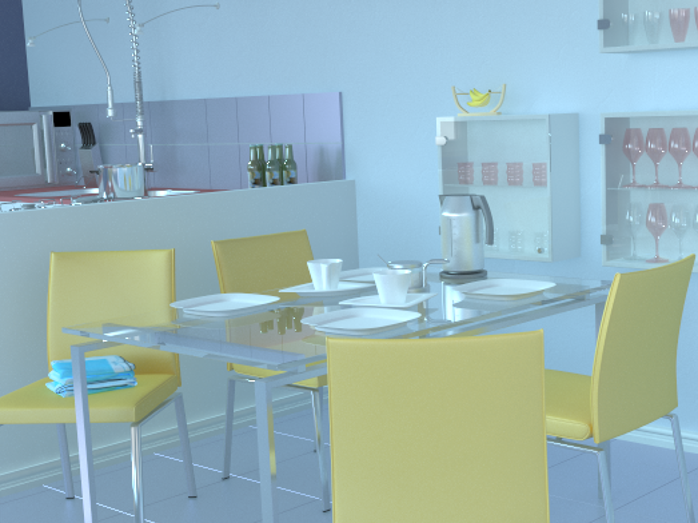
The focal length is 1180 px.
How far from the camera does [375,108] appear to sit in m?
4.26

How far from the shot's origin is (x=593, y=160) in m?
3.62

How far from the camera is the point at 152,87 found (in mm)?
5181

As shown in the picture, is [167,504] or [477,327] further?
[167,504]

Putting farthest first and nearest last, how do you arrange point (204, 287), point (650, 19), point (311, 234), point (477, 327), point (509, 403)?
point (311, 234) → point (204, 287) → point (650, 19) → point (477, 327) → point (509, 403)

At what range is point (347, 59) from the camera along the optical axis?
433 cm

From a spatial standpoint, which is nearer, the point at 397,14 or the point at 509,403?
the point at 509,403

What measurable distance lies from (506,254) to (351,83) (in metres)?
1.00

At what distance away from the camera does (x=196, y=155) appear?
197 inches

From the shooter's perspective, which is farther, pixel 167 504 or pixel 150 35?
pixel 150 35

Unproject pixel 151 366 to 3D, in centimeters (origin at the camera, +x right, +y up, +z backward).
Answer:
(-53, -28, -323)

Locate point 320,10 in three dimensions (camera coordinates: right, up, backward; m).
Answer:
(-0.10, 0.92, -4.39)

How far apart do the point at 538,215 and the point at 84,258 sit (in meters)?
1.34

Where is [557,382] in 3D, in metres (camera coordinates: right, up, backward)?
(0.51, -0.29, -2.85)

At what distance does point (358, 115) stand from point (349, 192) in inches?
11.1

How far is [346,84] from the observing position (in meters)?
4.35

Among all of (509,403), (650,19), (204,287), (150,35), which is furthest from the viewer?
(150,35)

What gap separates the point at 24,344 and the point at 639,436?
1856mm

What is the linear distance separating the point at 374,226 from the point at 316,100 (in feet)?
1.73

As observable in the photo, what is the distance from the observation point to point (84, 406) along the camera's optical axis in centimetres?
270

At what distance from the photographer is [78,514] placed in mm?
3246

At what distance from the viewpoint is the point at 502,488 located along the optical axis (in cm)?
192

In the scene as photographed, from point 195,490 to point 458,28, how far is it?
5.69 feet
